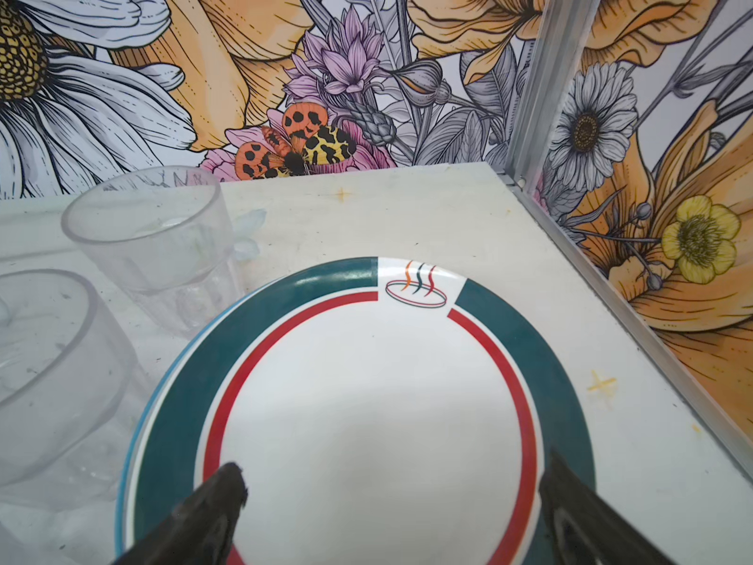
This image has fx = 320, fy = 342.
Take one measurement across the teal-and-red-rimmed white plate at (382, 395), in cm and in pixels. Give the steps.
Physical size ≈ 20.3 cm
Edges: (145, 411), (580, 410)
Size in the image = sqrt((580 - 145)^2 + (411 - 410)^2) = 435 px
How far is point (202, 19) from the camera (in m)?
0.305
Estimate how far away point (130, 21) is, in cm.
29.6
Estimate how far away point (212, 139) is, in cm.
37.5
